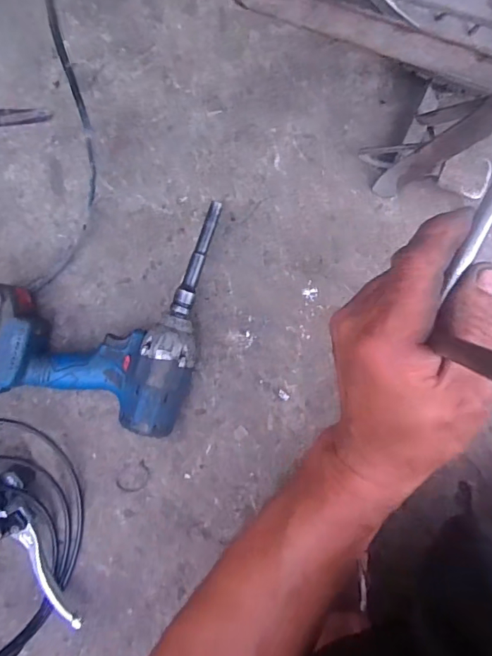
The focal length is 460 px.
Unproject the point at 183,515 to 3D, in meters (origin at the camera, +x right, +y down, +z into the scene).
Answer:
(-0.071, 0.207, 0.530)

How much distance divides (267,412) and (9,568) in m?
0.33

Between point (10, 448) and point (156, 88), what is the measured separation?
0.47 meters

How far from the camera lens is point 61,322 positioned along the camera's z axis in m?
0.54

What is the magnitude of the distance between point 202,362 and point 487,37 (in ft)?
1.49

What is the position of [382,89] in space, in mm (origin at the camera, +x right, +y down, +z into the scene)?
(155, -274, 523)

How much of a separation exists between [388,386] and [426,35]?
469mm

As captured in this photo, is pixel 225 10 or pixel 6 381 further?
pixel 225 10

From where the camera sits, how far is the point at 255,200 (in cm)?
54.1

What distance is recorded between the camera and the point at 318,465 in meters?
0.26

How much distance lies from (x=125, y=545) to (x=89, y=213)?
381 millimetres

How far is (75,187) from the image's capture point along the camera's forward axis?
54.0 centimetres

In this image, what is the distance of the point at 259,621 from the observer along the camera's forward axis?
0.24 metres

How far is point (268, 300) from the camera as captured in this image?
53.5 centimetres

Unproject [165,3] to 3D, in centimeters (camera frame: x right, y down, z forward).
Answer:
(-10.7, -43.0, 57.8)

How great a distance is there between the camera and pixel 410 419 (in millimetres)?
211

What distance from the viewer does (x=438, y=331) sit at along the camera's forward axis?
0.696 ft

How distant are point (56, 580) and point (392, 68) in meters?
0.67

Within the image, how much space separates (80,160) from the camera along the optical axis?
1.782ft

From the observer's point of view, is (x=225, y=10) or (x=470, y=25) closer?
(x=470, y=25)

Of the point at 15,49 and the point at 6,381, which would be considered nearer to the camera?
the point at 6,381
